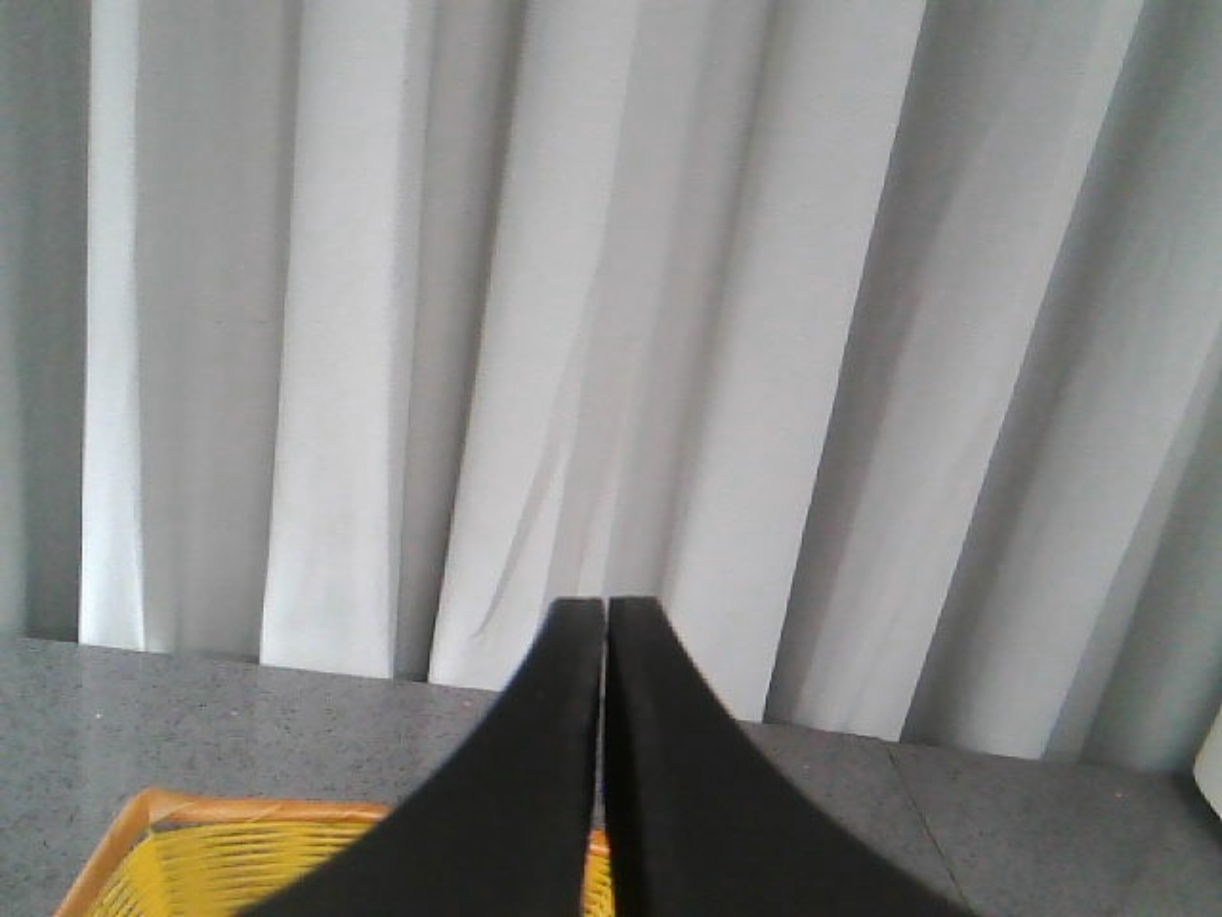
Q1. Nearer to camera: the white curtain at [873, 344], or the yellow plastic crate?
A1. yellow plastic crate

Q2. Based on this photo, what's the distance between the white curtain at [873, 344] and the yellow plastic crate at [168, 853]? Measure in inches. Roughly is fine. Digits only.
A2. 22

